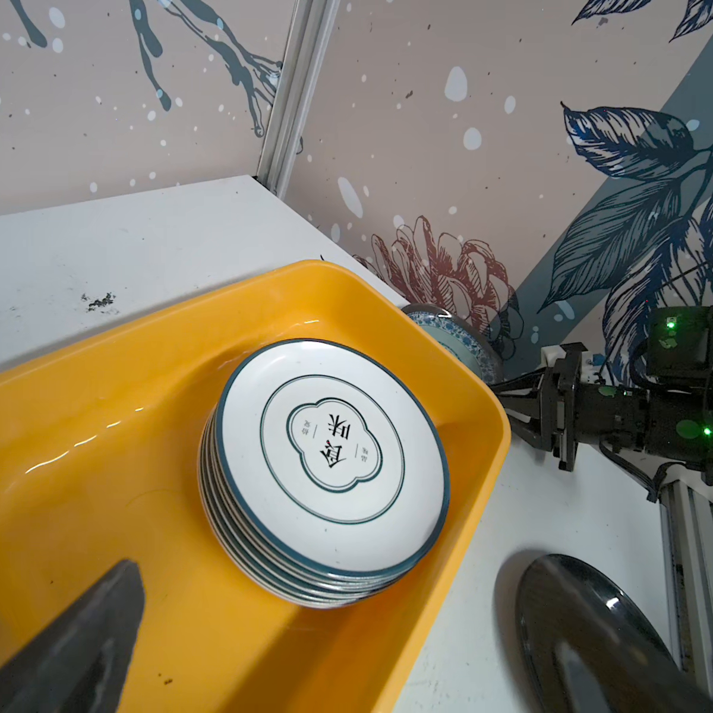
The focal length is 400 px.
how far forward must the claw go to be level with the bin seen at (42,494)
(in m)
0.119 m

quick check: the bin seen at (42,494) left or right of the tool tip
Left

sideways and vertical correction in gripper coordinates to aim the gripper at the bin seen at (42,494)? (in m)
0.177 m to the left; 0.097 m down

